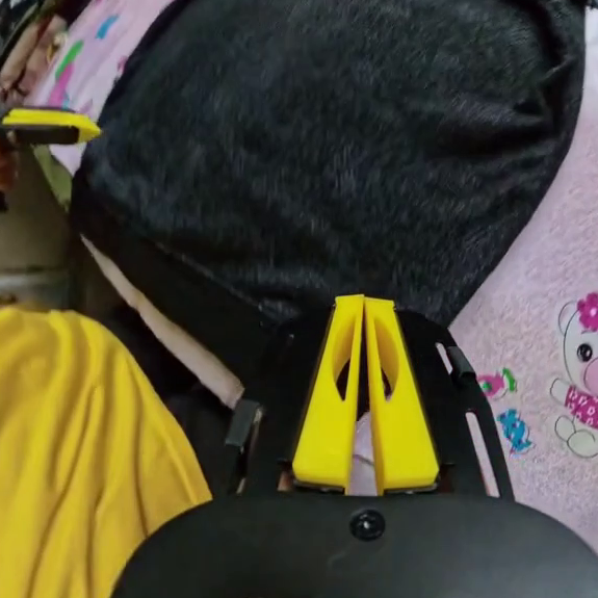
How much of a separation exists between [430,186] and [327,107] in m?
0.097

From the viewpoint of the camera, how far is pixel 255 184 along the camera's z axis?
0.209 metres

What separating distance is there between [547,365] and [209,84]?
1.210ft

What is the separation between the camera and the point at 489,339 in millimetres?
164

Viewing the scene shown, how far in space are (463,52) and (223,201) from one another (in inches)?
8.58

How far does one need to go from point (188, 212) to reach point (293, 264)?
0.102m

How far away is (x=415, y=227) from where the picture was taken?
172 mm

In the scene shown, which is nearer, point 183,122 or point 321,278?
point 321,278

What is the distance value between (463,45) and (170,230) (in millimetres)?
279

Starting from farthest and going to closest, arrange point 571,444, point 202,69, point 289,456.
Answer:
point 202,69
point 571,444
point 289,456

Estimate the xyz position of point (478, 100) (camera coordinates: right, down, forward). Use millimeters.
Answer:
(118, -141, 149)

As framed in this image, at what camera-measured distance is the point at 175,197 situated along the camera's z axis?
0.237 metres

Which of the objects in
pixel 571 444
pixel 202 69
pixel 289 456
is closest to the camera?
pixel 289 456

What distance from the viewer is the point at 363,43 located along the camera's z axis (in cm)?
17.2

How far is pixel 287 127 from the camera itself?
19.8 cm

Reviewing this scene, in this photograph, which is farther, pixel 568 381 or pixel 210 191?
pixel 210 191

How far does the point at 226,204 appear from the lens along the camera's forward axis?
0.217m

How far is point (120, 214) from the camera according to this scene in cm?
27.4

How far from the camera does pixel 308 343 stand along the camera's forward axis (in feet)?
0.307

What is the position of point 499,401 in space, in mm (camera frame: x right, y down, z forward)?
(135, 73, 162)

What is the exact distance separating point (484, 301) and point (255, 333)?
164 mm

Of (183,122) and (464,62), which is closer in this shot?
(464,62)

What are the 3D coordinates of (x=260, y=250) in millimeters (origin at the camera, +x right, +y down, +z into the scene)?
(-29, -36, 214)
